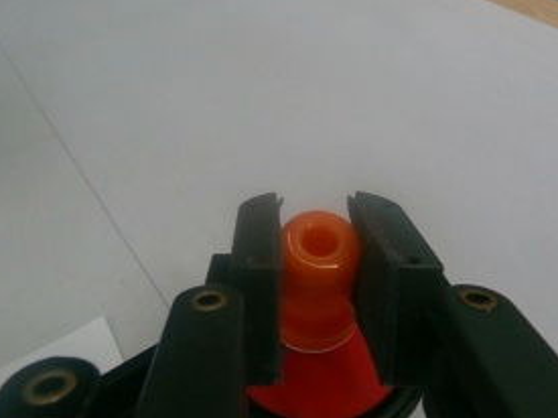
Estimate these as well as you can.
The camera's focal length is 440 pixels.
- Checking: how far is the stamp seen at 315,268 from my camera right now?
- 0.088 metres
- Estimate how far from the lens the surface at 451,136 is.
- 0.208 metres
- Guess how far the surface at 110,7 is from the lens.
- 0.290 metres
